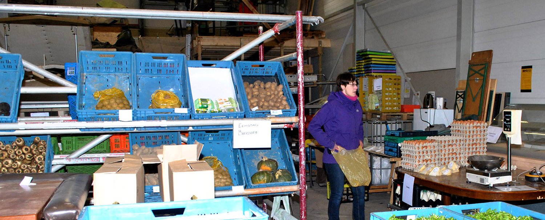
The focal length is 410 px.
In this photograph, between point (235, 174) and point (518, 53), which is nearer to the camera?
point (235, 174)

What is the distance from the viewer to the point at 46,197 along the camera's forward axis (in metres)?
2.08

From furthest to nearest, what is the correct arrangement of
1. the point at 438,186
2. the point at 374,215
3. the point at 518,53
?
the point at 518,53, the point at 438,186, the point at 374,215

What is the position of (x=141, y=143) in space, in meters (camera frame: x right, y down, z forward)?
(-1.19, 0.30, 3.70)

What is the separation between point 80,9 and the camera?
2.83 metres

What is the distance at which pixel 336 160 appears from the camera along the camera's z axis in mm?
3984

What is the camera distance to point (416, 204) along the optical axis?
4.55m

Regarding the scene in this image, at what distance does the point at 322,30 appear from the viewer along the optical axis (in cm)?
1113

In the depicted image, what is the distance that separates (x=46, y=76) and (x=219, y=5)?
10747 millimetres

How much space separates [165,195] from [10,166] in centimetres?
155

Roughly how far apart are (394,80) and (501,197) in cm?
456

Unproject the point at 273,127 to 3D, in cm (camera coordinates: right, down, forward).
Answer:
(0, 14, 335)

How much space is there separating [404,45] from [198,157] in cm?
598

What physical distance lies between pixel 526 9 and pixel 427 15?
6.38 ft

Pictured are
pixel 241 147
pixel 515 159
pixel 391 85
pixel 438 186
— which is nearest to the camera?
pixel 241 147

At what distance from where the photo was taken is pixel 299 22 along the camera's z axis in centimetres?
308

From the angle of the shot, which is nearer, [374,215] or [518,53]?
[374,215]

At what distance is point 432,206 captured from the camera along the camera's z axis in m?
4.47

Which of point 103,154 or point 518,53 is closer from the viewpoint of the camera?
point 103,154

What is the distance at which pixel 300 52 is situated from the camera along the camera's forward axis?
314 cm

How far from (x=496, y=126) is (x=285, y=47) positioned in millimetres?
5340

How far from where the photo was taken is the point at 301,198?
3.25 meters

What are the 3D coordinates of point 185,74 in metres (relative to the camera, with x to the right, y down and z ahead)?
(-0.76, -0.31, 3.54)
